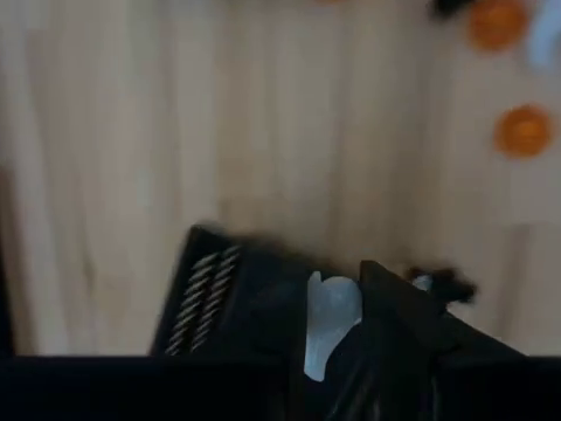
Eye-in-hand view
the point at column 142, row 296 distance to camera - 9.3 inches
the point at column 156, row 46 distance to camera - 8.1 inches
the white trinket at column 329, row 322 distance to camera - 4.0 inches
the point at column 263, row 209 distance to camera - 8.1 inches
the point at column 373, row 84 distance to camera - 7.1 inches
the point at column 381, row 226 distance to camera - 7.5 inches
